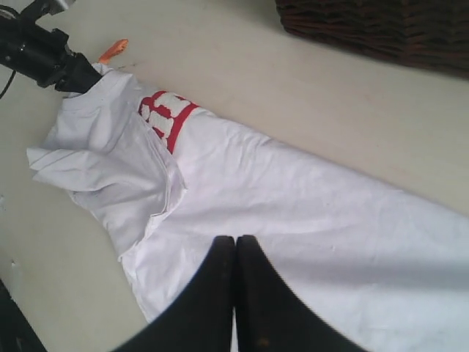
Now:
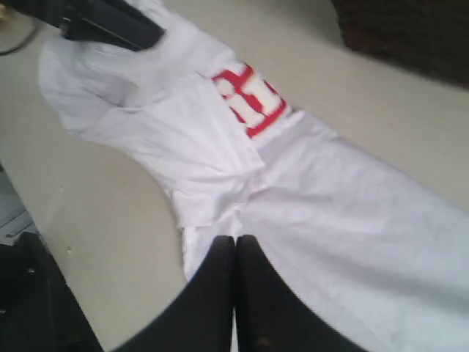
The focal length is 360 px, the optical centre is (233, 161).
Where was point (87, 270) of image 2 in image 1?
[34, 282]
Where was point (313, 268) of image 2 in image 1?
hidden
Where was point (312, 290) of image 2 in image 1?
hidden
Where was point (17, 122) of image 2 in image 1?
out of view
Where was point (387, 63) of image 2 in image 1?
[323, 41]
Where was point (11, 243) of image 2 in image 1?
out of view
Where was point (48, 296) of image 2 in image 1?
out of view
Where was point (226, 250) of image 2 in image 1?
on the gripper
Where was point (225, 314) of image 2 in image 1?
on the gripper
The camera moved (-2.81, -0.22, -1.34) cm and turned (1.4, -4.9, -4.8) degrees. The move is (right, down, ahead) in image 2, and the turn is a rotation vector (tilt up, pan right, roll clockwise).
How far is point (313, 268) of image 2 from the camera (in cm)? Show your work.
In image 1: hidden, so can't triangulate
Depth by eye: about 35.3 cm
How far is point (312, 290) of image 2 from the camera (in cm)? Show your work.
In image 1: hidden, so can't triangulate
Depth by eye: about 34.6 cm
